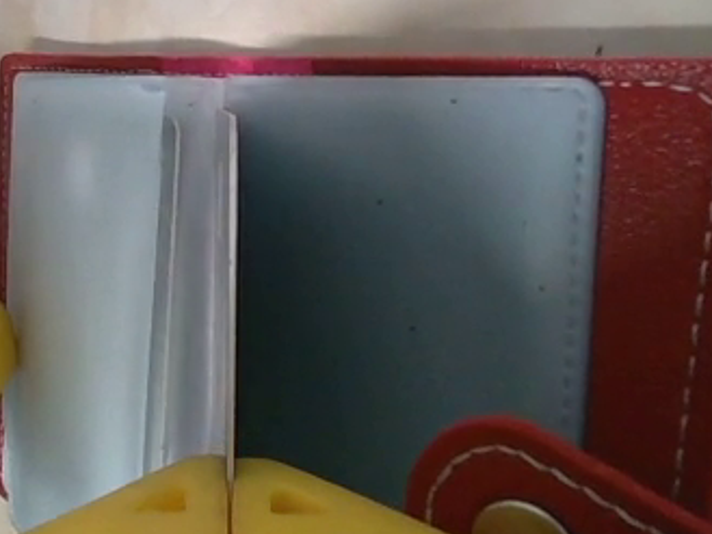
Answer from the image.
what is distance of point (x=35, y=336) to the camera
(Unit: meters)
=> Approximately 0.166 meters.
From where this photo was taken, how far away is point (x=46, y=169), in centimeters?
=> Point (x=46, y=169) sits about 15.8 centimeters away.
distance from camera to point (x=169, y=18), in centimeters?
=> About 14.9 centimeters.
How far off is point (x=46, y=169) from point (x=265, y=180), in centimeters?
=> 6.2 centimeters
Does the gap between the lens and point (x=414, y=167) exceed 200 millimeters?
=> no
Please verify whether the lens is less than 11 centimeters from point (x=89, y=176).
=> no
